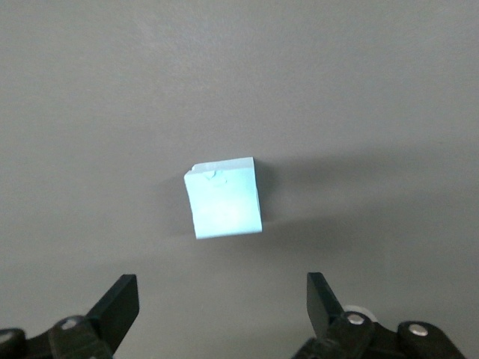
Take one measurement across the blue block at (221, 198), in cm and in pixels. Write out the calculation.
True size ≈ 5.7 cm
Edge pixels: (190, 202), (257, 194)
Size in the image = √((257 - 190)² + (202 - 194)²) = 67 px
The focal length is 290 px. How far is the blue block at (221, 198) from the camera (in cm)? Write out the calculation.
Distance = focal length · true size / size in the image = 290 · 5.7 / 67 = 24.7 cm
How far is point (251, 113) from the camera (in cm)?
29.2
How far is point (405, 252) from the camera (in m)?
0.324
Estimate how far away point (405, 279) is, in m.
0.332
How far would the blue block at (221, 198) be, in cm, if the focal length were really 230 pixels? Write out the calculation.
Distance = focal length · true size / size in the image = 230 · 5.7 / 67 = 19.6 cm
